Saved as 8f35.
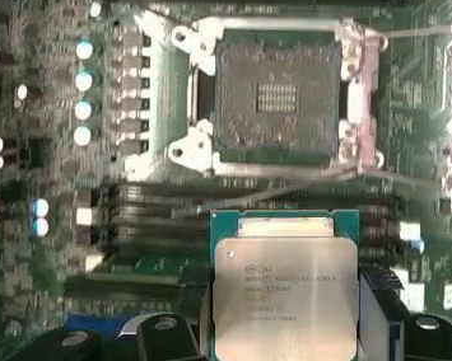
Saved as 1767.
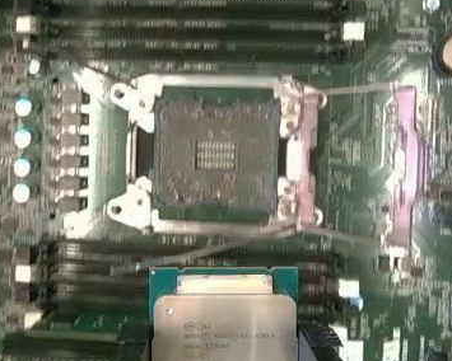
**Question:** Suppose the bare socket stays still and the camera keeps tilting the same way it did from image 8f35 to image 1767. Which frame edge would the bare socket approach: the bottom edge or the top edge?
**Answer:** the bottom edge

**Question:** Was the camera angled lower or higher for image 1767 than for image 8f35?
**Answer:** higher

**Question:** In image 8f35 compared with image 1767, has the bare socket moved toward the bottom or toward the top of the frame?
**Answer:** toward the top

